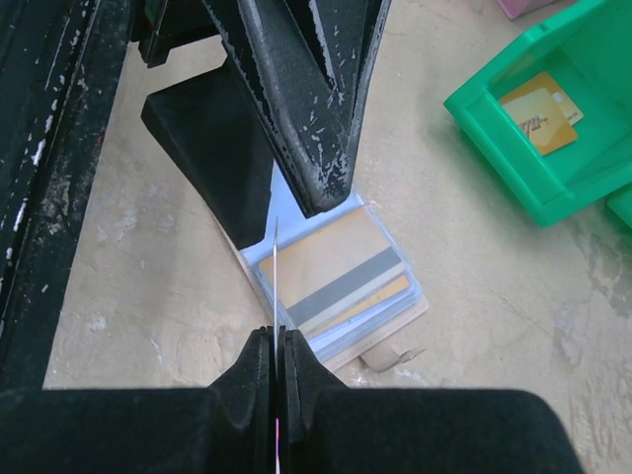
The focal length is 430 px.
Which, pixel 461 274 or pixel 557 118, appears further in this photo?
pixel 557 118

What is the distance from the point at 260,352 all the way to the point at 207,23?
0.125 m

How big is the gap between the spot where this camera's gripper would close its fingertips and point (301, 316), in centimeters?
12.3

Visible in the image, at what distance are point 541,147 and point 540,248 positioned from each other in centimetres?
8.7

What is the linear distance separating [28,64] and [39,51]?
1.3cm

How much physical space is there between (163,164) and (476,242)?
240 mm

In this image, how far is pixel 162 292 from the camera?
0.269 metres

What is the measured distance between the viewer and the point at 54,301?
25.6cm

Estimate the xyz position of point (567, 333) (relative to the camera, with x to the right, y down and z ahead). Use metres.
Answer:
(0.191, 0.073, 0.338)

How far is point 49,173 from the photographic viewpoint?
0.900 ft

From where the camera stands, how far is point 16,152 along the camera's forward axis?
0.265m

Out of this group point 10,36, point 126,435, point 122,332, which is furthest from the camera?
point 10,36

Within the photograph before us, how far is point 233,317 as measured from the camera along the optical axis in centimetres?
27.7

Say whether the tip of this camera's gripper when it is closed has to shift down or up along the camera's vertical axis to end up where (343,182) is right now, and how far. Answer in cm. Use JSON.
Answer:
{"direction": "up", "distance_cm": 5.4}

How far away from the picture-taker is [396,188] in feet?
1.095

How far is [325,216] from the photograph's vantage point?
302 millimetres

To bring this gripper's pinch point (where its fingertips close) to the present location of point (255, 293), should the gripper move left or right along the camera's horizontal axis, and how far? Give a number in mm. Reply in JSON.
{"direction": "left", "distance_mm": 28}

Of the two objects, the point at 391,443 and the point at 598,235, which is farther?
the point at 598,235

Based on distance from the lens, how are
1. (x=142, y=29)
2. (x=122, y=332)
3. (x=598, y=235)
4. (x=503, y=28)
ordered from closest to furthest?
(x=142, y=29)
(x=122, y=332)
(x=598, y=235)
(x=503, y=28)

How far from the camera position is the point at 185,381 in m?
0.257

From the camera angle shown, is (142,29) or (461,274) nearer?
(142,29)

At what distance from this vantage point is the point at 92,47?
303 mm

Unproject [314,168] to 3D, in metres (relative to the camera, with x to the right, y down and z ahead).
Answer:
(-0.001, -0.019, 0.123)

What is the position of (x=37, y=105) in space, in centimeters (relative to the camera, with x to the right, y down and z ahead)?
(-19.0, -9.0, 27.7)

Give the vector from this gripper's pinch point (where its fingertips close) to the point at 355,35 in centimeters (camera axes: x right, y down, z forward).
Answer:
(2.5, -10.0, -1.1)

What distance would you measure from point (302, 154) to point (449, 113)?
24.8 cm
